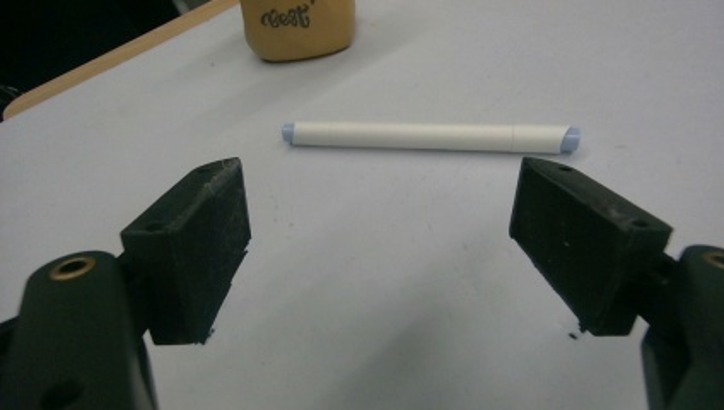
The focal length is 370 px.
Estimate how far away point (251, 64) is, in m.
0.275
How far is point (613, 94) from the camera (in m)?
0.188
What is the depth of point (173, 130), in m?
0.240
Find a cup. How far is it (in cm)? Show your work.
Location: (296, 28)
Opposite edges: (245, 31), (354, 31)
Span in the image = 354 − 245 = 109 px
True span ≈ 7.4 cm
Distance = focal length × true span ÷ span in the image = 370 × 7.4 ÷ 109 = 25.1 cm
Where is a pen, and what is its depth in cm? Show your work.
Location: (432, 137)
Opposite edges: (282, 136), (577, 140)
Span in the image = √((577 − 282)² + (140 − 136)²) = 295 px
True span ≈ 14.5 cm
Distance = focal length × true span ÷ span in the image = 370 × 14.5 ÷ 295 = 18.2 cm
